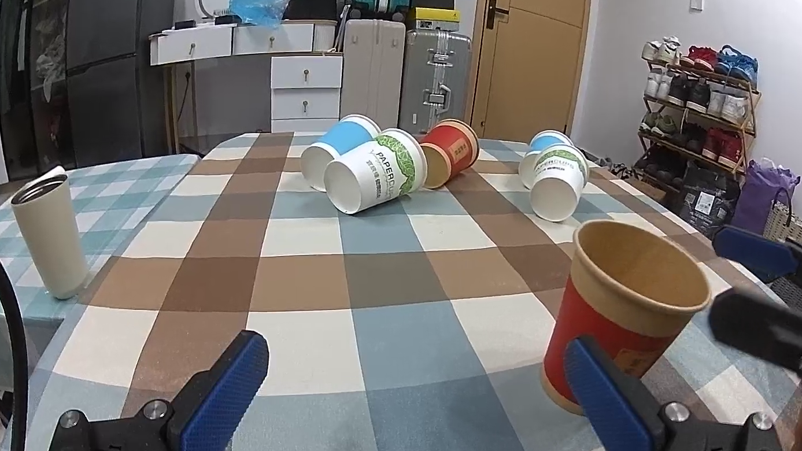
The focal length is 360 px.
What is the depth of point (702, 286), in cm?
12.4
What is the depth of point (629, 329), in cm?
11.7
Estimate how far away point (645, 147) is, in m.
1.786
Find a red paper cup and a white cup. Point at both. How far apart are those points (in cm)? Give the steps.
Red paper cup: pixel (451, 145), depth ≈ 40.2 cm
White cup: pixel (387, 166), depth ≈ 32.6 cm
Offset in the image plane ≈ 7.8 cm
Depth offset = 40.2 - 32.6 = 7.6 cm
Total distance = √(offset in the image plane² + depth offset²) = √(7.8² + 7.6²) = 10.9 cm
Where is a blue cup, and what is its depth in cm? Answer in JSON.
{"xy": [355, 130], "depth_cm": 38.2}
